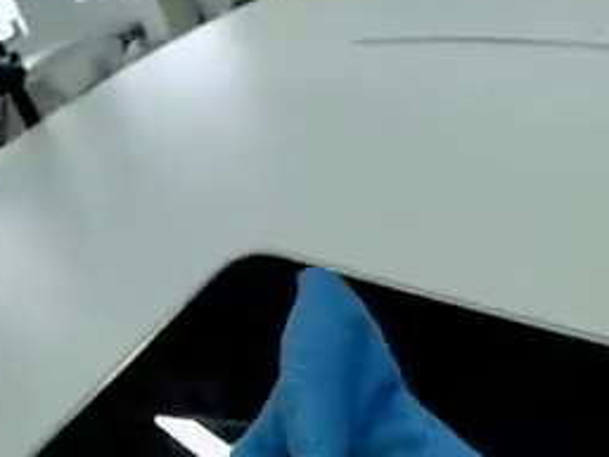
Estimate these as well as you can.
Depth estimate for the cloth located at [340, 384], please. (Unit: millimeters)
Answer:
It's 120 millimeters away.
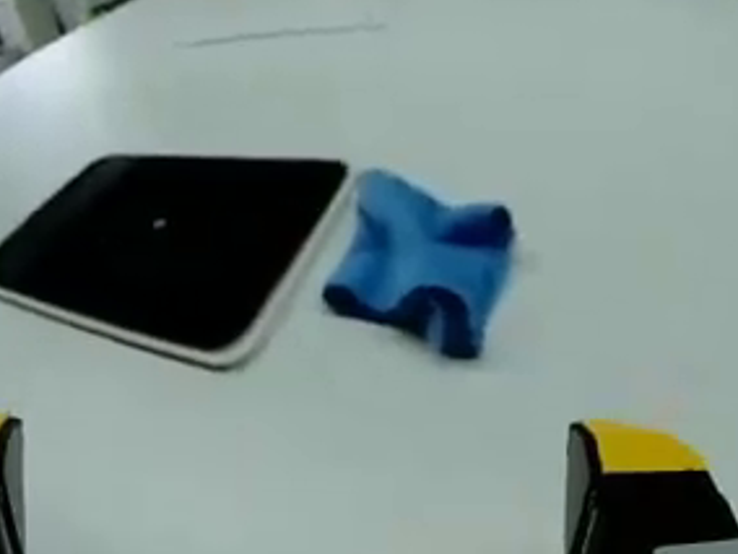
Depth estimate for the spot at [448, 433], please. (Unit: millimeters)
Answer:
It's 196 millimeters away.
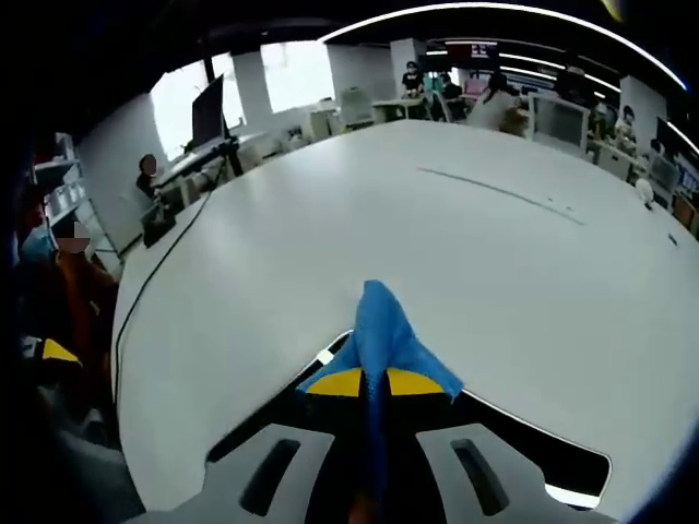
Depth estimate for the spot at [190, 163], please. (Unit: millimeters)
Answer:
It's 511 millimeters away.
